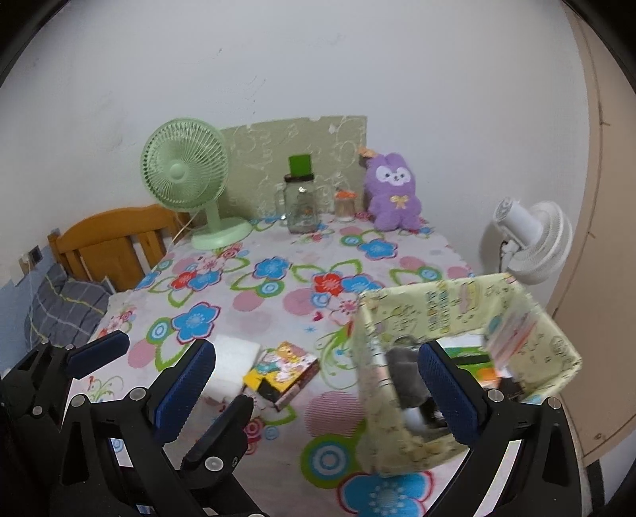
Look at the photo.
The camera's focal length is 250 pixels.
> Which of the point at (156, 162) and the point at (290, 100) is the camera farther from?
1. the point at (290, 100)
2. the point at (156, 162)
1. the point at (290, 100)
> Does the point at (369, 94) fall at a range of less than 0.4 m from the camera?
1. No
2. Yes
1. No
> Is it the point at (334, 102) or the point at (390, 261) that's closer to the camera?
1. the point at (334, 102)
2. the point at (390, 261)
2. the point at (390, 261)
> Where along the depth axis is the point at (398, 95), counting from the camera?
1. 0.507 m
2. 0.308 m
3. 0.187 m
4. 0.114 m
1. 0.507 m
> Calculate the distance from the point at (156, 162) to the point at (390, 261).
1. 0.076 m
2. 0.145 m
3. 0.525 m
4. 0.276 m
3. 0.525 m
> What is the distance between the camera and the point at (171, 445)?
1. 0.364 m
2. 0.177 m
2. 0.177 m
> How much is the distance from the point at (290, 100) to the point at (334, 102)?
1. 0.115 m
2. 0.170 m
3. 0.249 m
1. 0.115 m
